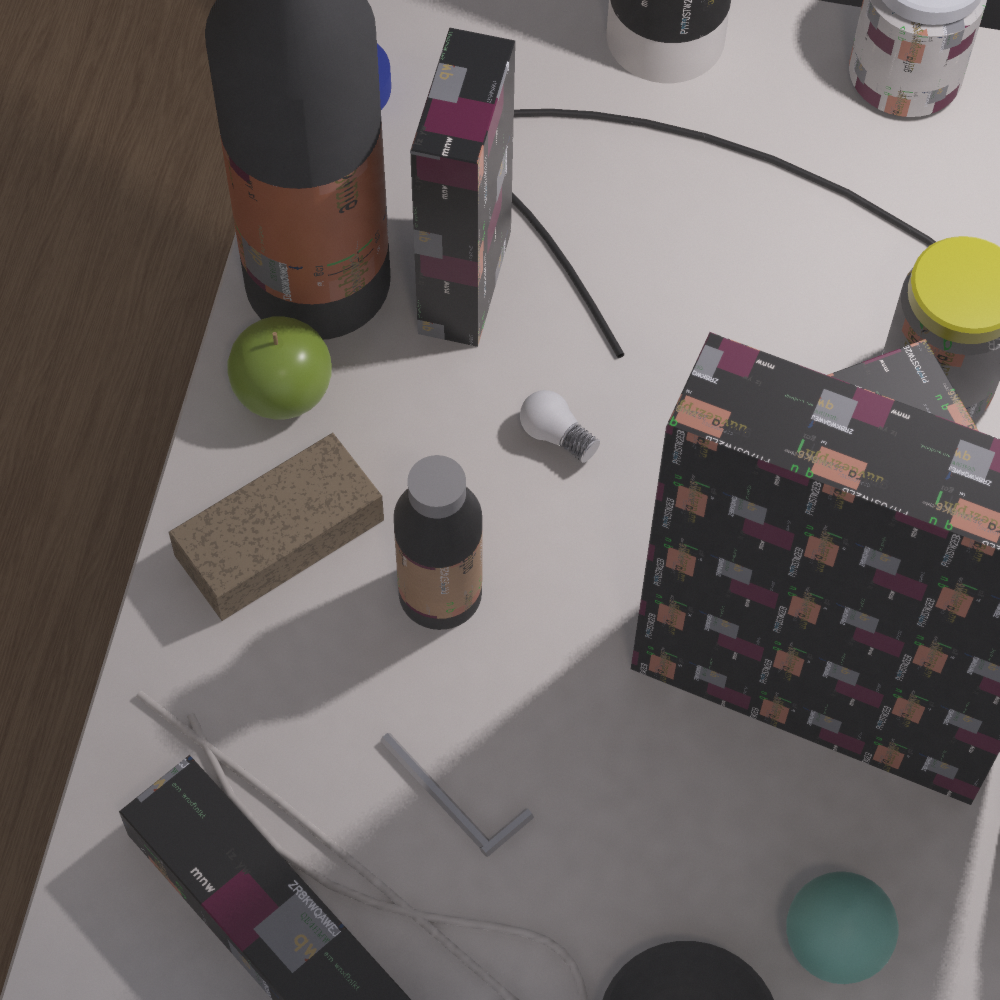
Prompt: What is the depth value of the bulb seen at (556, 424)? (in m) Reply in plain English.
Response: It's roughly 1.34 m from the lens.

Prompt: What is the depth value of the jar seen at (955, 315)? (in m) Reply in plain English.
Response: It's roughly 1.28 m from the lens.

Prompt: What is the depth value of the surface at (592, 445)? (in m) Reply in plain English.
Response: It's roughly 1.34 m from the lens.

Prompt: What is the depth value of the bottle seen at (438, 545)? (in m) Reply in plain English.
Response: It's roughly 1.22 m from the lens.

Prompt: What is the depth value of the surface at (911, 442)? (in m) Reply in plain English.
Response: It's roughly 1.05 m from the lens.

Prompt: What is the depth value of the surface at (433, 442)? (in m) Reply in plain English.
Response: It's roughly 1.36 m from the lens.

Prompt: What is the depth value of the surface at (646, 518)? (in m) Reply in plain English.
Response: Maybe 1.34 m.

